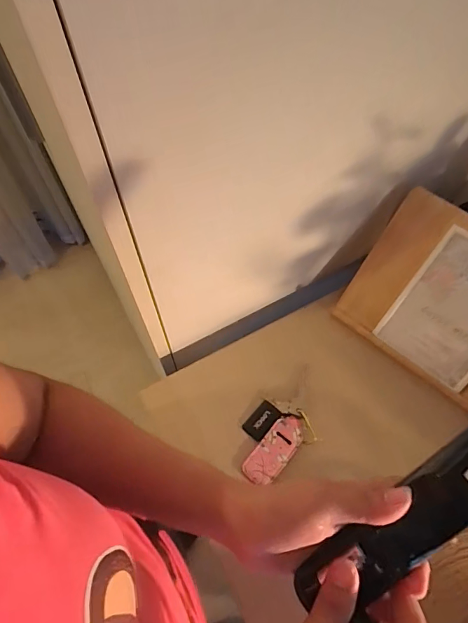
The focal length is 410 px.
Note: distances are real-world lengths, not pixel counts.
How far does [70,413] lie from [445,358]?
0.453 meters

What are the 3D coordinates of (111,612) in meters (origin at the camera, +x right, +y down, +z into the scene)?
(-0.061, 0.150, 0.204)

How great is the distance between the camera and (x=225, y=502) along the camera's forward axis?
0.918 ft

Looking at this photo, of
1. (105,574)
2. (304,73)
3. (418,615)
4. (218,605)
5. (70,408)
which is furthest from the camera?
(218,605)

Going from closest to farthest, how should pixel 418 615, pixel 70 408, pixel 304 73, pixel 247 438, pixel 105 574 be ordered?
pixel 105 574, pixel 418 615, pixel 70 408, pixel 304 73, pixel 247 438

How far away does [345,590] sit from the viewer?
248 mm

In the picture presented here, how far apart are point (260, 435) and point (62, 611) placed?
356 mm

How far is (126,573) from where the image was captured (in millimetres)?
221

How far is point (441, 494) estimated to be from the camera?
24.5 cm

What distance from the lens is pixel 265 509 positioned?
26.3cm

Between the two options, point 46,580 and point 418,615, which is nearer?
point 46,580

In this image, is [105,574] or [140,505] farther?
[140,505]

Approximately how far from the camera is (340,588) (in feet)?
0.818

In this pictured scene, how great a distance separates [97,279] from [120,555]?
0.313m

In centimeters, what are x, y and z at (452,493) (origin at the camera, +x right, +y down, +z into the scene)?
(12.9, 10.8, 24.3)

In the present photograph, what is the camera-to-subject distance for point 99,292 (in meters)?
0.482

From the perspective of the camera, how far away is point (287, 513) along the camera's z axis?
25.5cm

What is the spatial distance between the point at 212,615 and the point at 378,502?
3.294ft

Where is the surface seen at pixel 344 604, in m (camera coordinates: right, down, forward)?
(0.066, 0.175, 0.244)

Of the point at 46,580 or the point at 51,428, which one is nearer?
the point at 46,580

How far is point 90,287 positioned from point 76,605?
0.344 meters

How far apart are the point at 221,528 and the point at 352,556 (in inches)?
3.42

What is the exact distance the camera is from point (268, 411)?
535 millimetres
